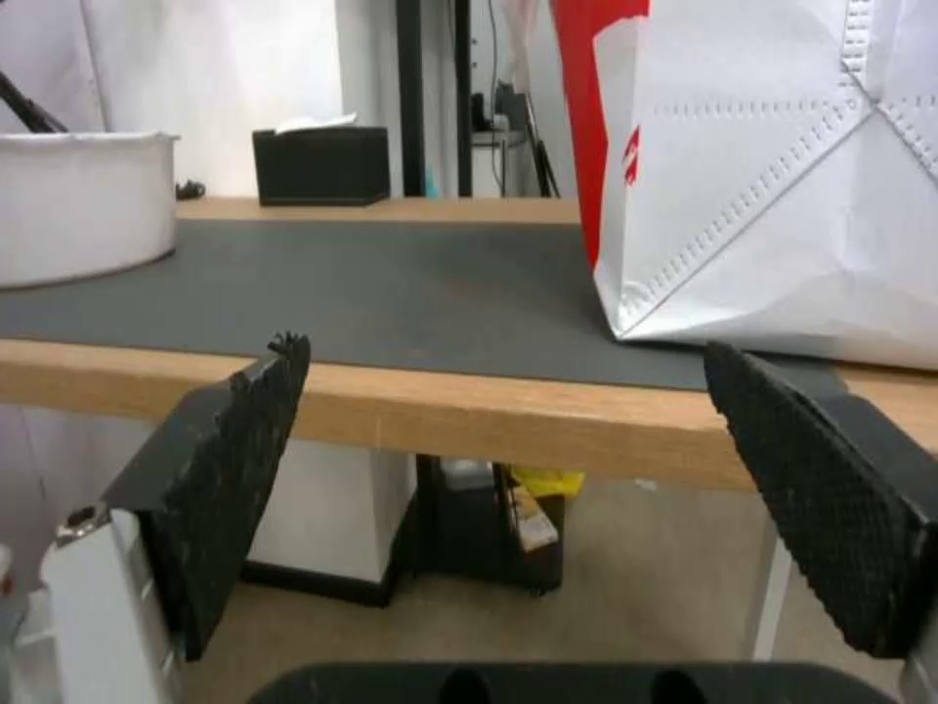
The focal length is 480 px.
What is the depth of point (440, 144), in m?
1.34
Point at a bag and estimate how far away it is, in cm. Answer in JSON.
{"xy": [757, 135], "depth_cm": 21.8}
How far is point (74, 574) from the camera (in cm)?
6.3
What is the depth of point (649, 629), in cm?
109.2
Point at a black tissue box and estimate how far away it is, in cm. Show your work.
Location: (333, 164)
Endpoints: (256, 166), (389, 166)
Size in the image = 389 - 256 = 133 px
Physical size ≈ 22.3 cm
Distance from the camera = focal length × physical size / size in the image = 480 × 22.3 / 133 = 80.5 cm
